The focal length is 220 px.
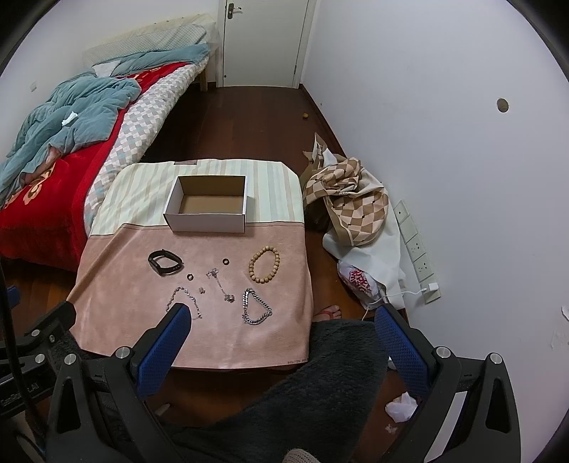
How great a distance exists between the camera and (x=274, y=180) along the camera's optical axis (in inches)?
23.70

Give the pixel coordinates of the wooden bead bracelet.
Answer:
(264,265)

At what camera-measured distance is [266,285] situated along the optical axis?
451 mm

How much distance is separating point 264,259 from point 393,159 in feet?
2.619

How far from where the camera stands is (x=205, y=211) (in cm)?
52.4

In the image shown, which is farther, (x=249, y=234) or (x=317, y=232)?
(x=317, y=232)

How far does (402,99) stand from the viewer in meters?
0.708

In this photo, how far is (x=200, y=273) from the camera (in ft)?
1.451

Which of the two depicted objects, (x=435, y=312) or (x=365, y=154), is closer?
(x=435, y=312)

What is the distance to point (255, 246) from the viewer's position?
0.494 metres

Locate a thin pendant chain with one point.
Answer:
(221, 284)

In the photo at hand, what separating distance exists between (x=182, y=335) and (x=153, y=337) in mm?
22

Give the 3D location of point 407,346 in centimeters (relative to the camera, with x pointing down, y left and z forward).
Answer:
(4.3, -5.2, 7.2)

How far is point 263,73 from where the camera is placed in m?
1.900

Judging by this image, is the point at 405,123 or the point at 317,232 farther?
the point at 317,232

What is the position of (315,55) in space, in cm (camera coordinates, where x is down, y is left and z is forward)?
(-179.6, -31.9, 152.2)

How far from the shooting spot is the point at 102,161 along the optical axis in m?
0.528

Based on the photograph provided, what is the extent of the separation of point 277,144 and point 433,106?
1.086m

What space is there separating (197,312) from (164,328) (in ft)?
1.162
